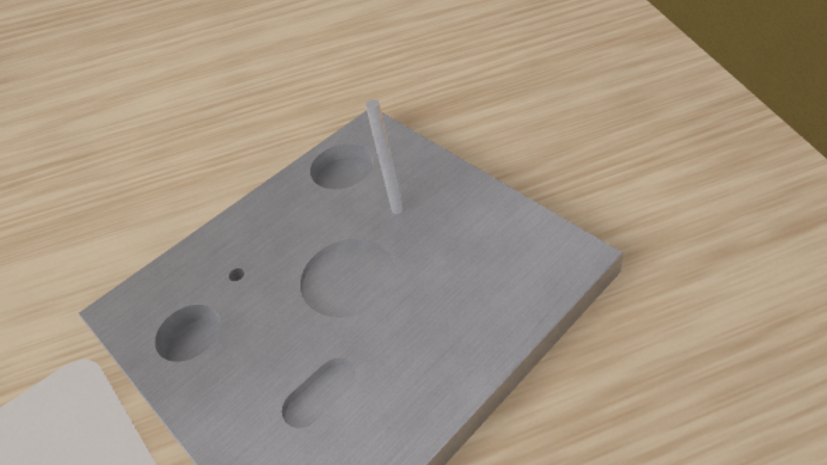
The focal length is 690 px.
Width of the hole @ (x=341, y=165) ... 3.0 cm
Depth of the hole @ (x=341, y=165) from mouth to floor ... 0.9 cm
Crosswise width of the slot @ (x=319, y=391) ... 1.5 cm
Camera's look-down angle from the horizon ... 49 degrees
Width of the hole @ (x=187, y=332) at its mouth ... 2.5 cm
